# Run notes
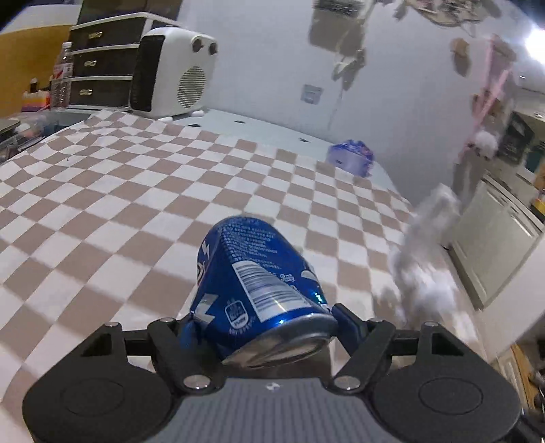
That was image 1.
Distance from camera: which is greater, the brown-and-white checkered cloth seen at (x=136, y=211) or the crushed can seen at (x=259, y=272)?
brown-and-white checkered cloth
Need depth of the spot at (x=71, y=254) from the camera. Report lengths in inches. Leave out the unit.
6.7
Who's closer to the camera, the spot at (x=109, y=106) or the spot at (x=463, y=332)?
spot at (x=463, y=332)
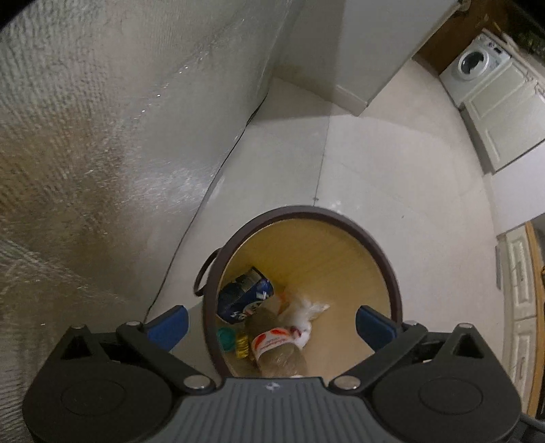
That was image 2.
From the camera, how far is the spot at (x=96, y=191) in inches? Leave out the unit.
4.8
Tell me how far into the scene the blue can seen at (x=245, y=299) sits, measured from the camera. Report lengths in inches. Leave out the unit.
16.2
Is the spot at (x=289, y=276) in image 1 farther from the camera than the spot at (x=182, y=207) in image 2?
No.
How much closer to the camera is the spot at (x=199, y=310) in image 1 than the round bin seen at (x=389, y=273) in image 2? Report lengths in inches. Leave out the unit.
7.3
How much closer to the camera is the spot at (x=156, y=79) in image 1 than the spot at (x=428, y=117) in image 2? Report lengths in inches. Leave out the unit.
29.2
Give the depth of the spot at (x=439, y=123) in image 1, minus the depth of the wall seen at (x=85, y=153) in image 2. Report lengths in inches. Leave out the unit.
19.9
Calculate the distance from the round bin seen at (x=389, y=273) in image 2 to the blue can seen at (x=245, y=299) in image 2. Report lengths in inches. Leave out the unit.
8.9
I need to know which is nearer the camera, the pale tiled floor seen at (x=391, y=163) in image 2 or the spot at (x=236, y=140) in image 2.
spot at (x=236, y=140) in image 2
